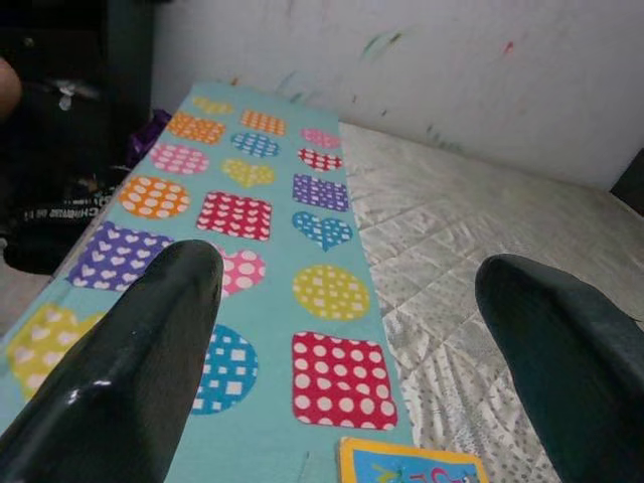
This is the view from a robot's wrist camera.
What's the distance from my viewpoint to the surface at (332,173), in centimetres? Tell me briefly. The surface at (332,173) sits 105.5 centimetres from the camera.
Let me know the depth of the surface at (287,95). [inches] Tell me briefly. The camera sees the surface at (287,95) at a depth of 54.8 inches.
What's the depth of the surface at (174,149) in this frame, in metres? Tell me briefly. The estimated depth of the surface at (174,149) from the camera is 0.902 metres.
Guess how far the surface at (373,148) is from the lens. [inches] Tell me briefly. The camera sees the surface at (373,148) at a depth of 51.4 inches.
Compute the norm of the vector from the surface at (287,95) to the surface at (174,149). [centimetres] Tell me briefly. Taking depth into account, the surface at (287,95) and the surface at (174,149) are 60.7 centimetres apart.
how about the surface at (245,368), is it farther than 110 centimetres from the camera No.
